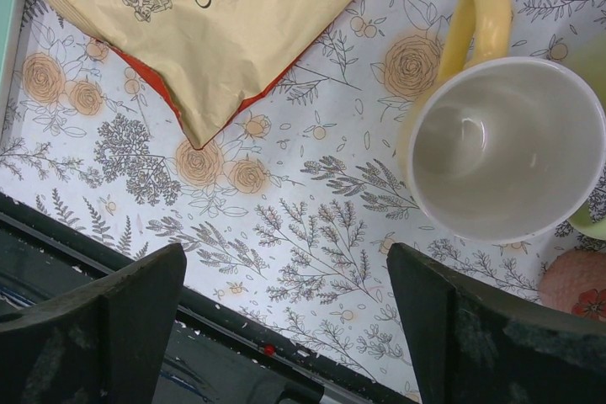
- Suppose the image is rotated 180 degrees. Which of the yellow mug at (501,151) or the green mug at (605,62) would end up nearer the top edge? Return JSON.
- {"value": "the yellow mug"}
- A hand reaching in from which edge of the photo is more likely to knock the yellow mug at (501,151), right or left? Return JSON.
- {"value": "right"}
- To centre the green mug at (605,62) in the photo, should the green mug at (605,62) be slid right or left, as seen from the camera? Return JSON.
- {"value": "left"}
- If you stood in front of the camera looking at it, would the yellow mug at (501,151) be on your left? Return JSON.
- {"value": "yes"}
